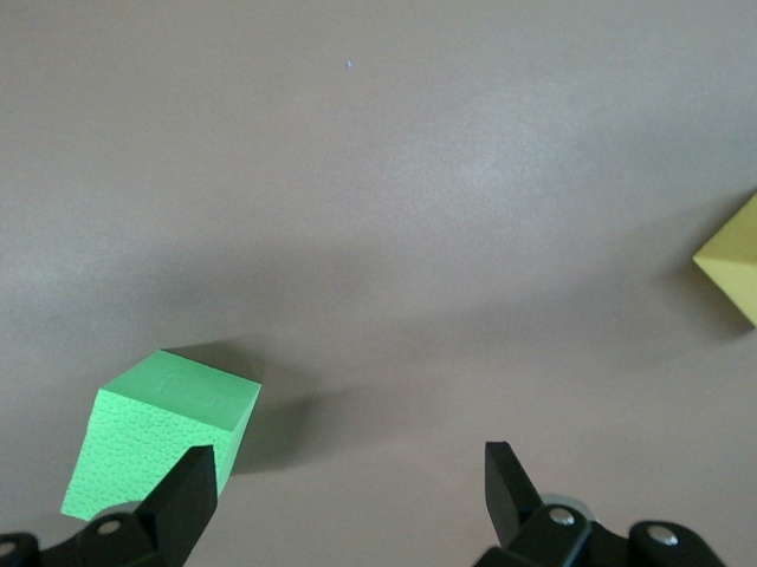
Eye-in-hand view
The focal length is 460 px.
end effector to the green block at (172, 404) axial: 4.0 centimetres
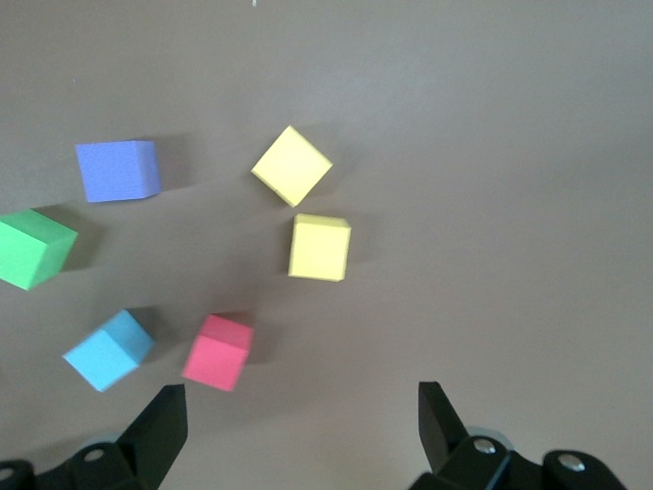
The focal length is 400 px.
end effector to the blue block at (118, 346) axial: 28.5 centimetres
